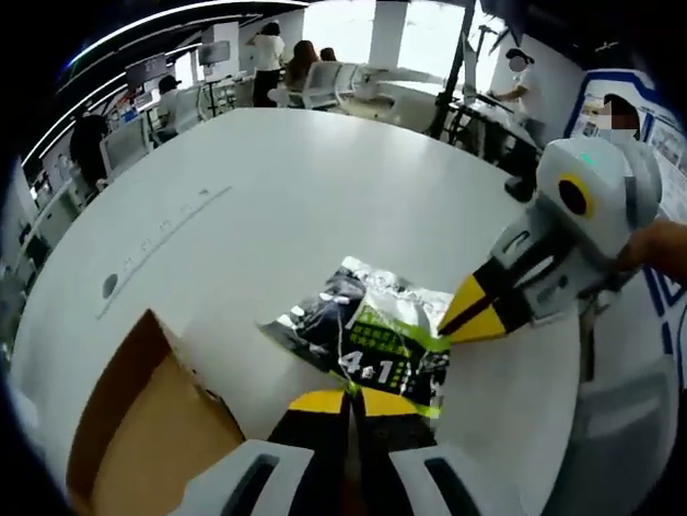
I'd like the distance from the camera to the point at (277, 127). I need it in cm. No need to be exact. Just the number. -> 52
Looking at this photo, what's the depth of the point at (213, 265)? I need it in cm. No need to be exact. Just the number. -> 23
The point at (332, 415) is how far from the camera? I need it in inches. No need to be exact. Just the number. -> 3
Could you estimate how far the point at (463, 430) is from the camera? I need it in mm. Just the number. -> 130
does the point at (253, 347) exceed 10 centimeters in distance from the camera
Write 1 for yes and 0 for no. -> 1
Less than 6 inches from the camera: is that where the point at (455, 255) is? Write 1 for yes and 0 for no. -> 0
